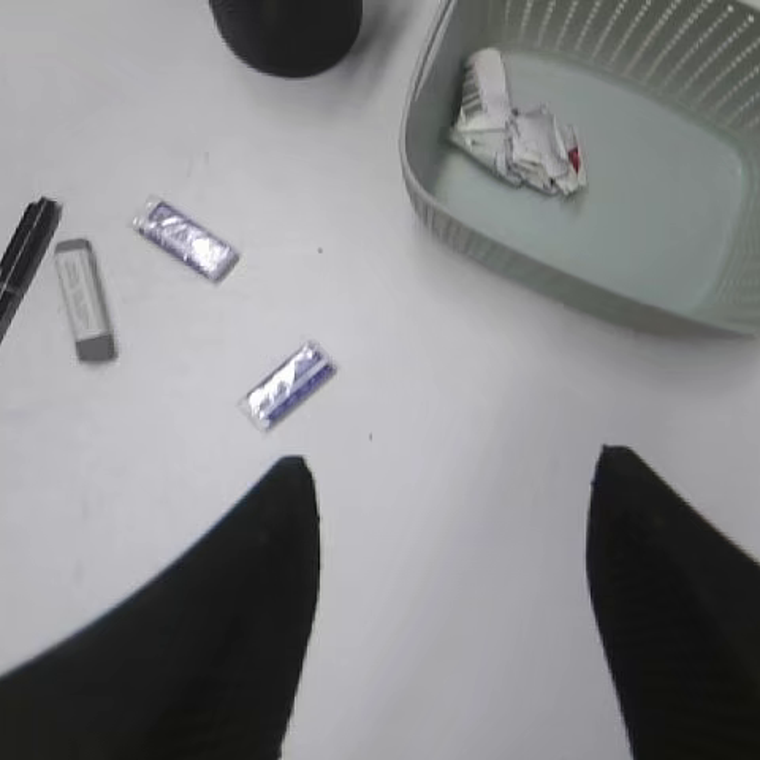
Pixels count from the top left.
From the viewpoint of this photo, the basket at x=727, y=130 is 44.1 cm away.
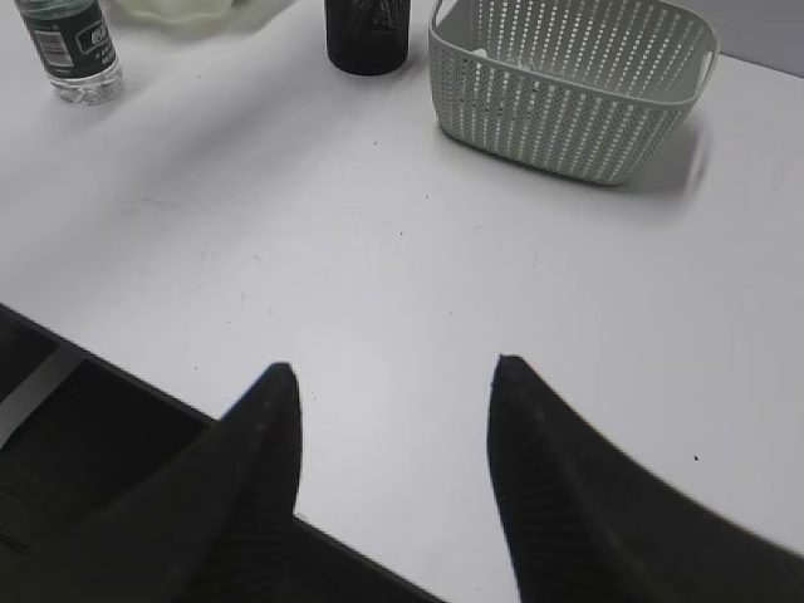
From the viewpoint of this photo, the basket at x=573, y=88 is 42.1 cm away.
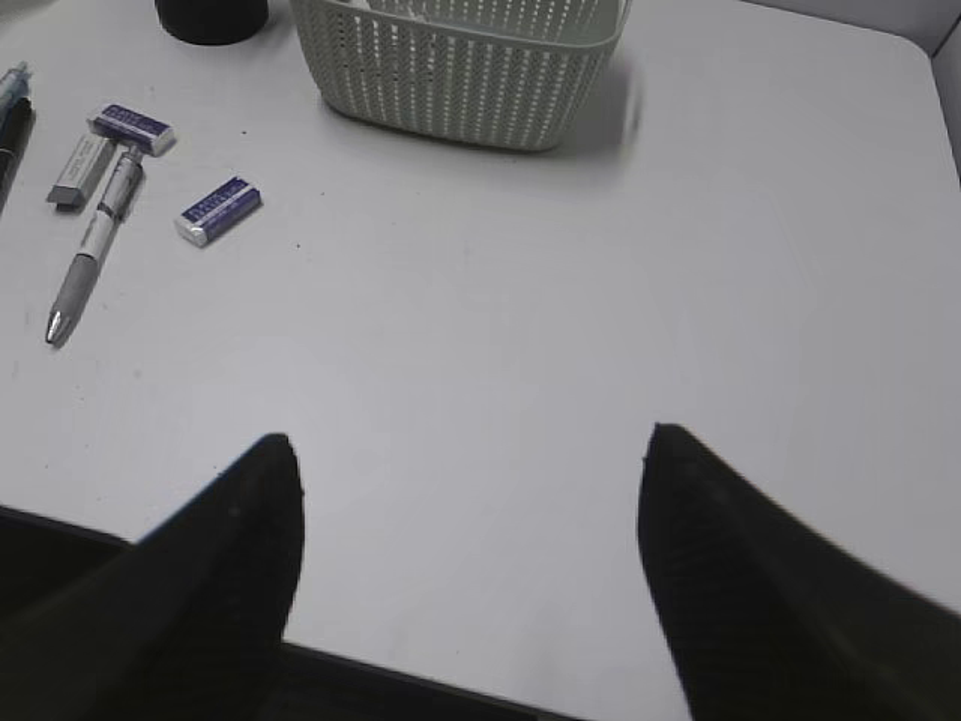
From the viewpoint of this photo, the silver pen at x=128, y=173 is 44.1 cm away.
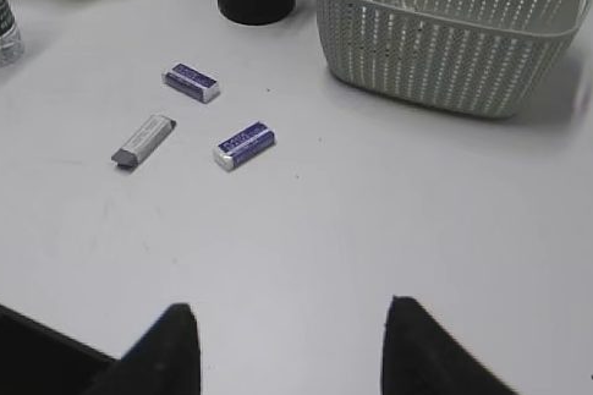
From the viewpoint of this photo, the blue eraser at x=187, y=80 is 50.5 cm away.
